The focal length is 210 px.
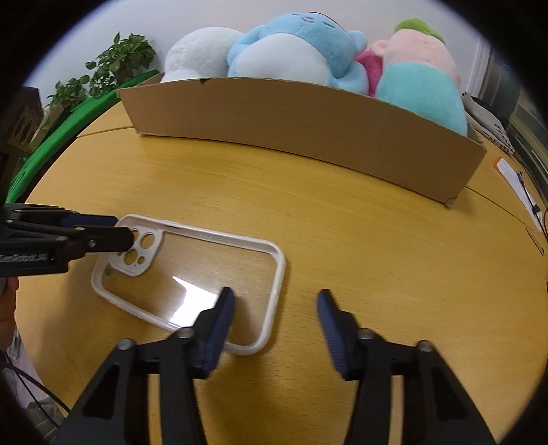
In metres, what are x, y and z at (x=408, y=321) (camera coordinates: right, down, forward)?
(0.088, 0.057, 0.110)

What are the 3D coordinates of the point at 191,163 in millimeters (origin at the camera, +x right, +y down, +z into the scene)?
(-88, -76, 197)

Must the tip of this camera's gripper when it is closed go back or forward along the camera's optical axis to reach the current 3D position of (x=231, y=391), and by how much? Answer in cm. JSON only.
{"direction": "back", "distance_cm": 3.3}

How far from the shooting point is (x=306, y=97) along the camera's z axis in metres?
0.137

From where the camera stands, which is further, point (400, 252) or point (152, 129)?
point (152, 129)

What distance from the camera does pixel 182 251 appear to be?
0.479ft

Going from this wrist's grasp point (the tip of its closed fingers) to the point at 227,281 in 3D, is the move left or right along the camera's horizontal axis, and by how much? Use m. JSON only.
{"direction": "left", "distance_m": 0.033}

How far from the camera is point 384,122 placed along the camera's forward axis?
128mm

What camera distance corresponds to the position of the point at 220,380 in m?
0.100

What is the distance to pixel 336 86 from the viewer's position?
17.1 centimetres

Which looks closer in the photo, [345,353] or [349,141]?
[345,353]

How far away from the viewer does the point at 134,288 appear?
0.130 meters

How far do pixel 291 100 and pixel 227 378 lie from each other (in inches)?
7.99

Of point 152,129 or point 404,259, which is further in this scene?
point 152,129

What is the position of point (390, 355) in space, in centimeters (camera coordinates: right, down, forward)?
(4.3, 4.5, 6.1)

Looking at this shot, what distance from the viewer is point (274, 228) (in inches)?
5.99

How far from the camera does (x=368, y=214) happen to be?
0.157 metres

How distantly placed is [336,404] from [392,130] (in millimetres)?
194

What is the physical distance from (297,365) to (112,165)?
0.318m

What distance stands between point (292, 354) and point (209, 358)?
0.186 ft

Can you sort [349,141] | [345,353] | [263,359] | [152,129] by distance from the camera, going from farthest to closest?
[152,129]
[349,141]
[263,359]
[345,353]

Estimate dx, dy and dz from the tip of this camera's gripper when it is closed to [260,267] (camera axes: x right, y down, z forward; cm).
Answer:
(-1.1, -1.6, 0.9)

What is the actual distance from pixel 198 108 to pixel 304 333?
0.733 feet

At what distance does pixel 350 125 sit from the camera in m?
0.144

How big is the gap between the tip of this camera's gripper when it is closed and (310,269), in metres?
0.027

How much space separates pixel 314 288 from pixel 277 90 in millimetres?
152

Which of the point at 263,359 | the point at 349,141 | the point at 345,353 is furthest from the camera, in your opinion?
the point at 349,141
